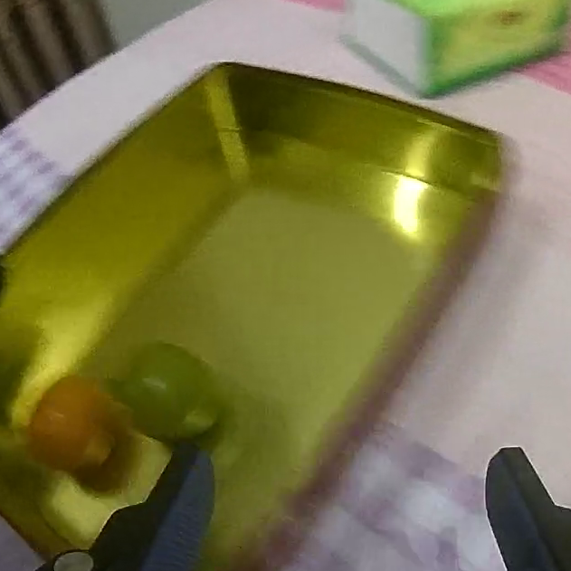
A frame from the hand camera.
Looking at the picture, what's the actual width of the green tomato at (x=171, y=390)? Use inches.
Approximately 1.5 in.
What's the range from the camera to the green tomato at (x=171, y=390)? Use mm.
Approximately 192 mm.
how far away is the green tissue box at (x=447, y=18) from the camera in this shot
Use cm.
Approximately 28.2 cm.
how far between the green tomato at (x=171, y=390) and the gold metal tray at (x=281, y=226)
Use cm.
Approximately 10.9 cm.
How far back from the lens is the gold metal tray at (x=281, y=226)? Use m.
Approximately 0.270 m.
